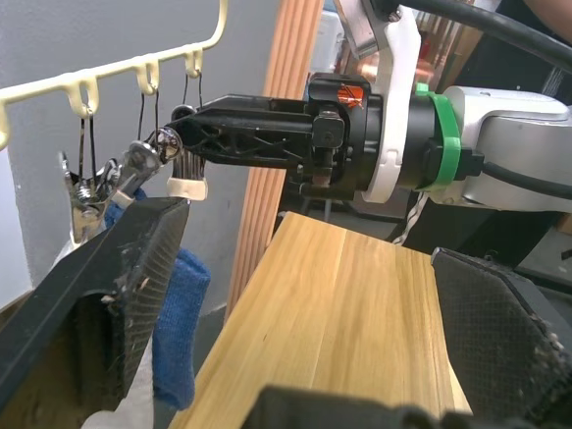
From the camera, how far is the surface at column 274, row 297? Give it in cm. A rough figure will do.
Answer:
45 cm.
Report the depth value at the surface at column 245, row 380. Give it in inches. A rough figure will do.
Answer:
14 in.
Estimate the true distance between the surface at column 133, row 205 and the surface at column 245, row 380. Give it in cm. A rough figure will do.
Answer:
31 cm.
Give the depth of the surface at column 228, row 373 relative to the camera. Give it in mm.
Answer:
358 mm.
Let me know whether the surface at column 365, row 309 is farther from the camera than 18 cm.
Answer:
Yes.
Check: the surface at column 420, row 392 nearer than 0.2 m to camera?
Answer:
No.
